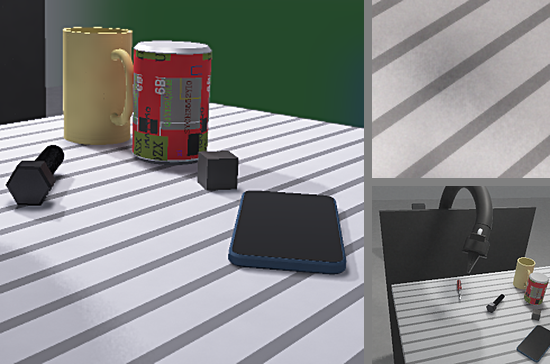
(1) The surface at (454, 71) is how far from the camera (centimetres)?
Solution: 28.5
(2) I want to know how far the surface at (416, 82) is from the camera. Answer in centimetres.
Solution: 27.2
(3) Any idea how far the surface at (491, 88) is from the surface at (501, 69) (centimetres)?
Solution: 1.9
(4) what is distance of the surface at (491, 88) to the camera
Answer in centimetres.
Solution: 28.8
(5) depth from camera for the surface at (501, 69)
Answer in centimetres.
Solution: 29.8
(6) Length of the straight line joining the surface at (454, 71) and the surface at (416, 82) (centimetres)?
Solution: 3.0
